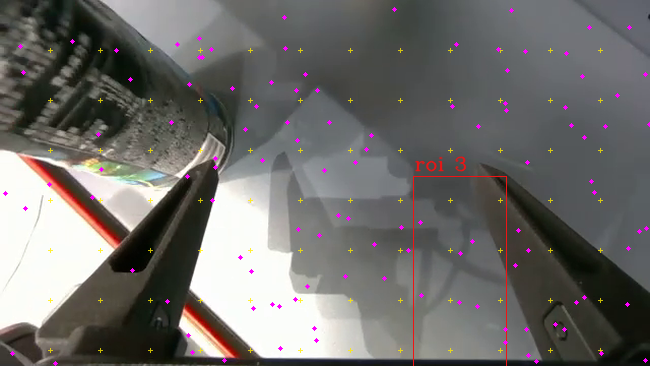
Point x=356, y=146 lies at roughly 0.212 meters from the camera.
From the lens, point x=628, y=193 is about 0.211 meters away.
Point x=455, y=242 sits 0.205 meters from the camera.
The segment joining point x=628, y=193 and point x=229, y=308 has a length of 0.261 meters.
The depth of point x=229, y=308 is 0.196 meters.
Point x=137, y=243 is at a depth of 0.083 meters.
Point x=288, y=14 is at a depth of 0.225 meters.
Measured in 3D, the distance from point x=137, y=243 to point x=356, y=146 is 0.151 meters.
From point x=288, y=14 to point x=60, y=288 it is 0.226 meters.
